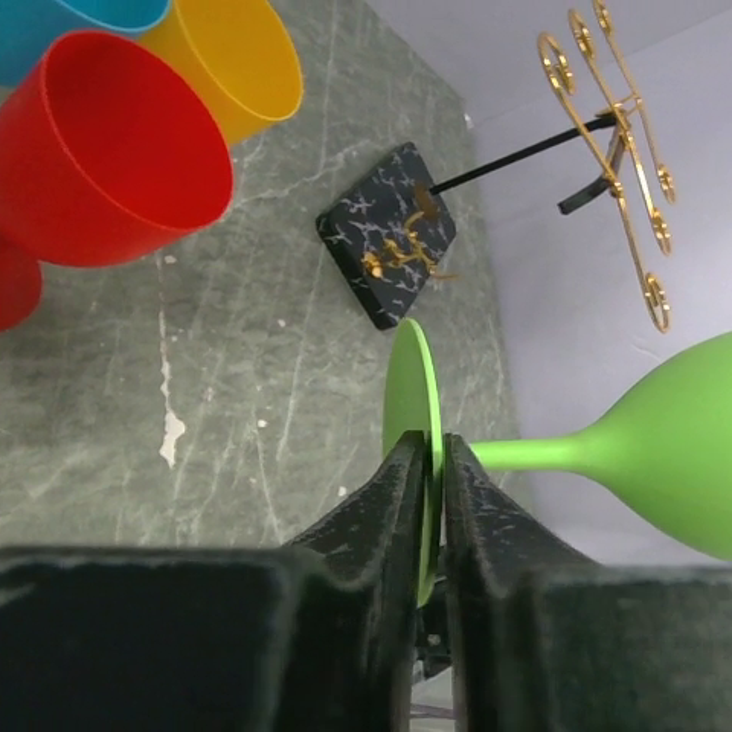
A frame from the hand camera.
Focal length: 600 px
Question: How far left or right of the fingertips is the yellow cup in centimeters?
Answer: Roughly 12.5 centimetres to the left.

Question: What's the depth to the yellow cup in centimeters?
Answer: Roughly 34.3 centimetres.

